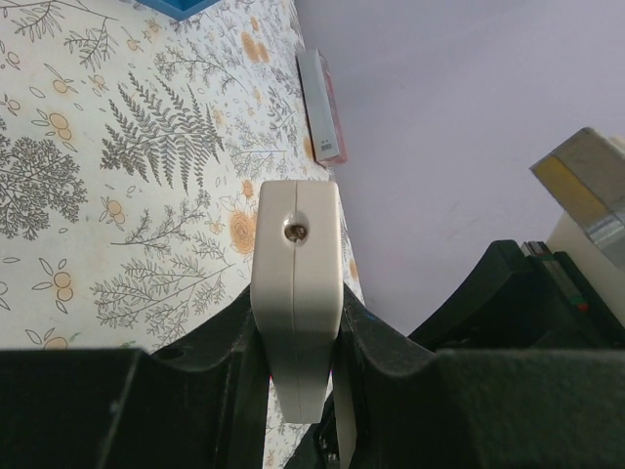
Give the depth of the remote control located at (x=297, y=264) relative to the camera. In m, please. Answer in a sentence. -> The distance from the camera to the remote control located at (x=297, y=264) is 0.085 m.
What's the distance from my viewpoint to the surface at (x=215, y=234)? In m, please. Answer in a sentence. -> The z-distance from the camera to the surface at (x=215, y=234) is 0.348 m.
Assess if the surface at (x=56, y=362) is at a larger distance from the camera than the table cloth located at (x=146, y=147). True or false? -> false
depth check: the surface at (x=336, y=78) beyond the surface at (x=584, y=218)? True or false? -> true
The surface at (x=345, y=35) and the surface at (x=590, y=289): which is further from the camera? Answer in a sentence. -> Between the surface at (x=590, y=289) and the surface at (x=345, y=35), the one that lies farther from the camera is the surface at (x=345, y=35).
